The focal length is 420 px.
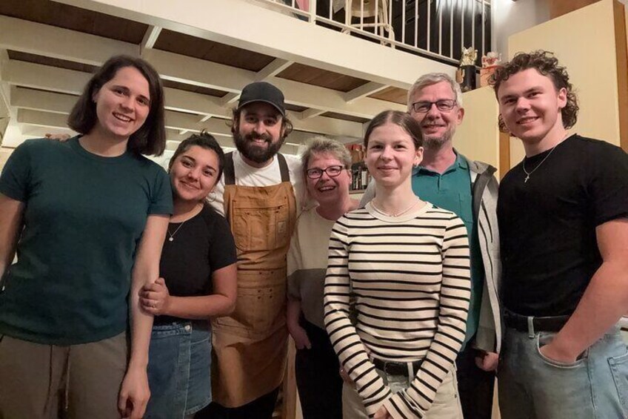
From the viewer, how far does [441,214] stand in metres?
1.09

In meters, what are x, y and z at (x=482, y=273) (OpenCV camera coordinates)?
(0.51, 0.19, 1.27)

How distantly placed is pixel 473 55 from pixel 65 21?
288cm

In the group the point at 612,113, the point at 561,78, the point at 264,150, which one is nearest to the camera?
the point at 561,78

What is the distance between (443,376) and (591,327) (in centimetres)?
35

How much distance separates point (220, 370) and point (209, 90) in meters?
3.18

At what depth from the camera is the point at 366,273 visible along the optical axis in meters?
1.06

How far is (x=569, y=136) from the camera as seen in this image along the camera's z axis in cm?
115

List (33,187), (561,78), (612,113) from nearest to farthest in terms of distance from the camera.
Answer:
(33,187), (561,78), (612,113)

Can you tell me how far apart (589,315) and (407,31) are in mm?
3869

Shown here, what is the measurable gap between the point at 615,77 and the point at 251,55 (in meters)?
2.33

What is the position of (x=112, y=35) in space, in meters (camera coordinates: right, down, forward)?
(-1.39, -1.20, 2.90)

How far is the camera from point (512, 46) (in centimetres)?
271

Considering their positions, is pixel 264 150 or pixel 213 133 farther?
pixel 213 133

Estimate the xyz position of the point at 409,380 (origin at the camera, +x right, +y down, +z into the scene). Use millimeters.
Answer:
(231, 412, 1013)

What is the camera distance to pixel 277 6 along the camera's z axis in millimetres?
2695

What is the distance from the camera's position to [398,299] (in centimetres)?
104

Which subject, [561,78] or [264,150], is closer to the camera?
[561,78]

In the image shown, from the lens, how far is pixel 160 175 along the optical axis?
114 centimetres

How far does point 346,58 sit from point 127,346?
2423mm

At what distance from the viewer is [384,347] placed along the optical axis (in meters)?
1.05

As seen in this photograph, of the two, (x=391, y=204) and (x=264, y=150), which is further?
(x=264, y=150)

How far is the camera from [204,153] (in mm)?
1315
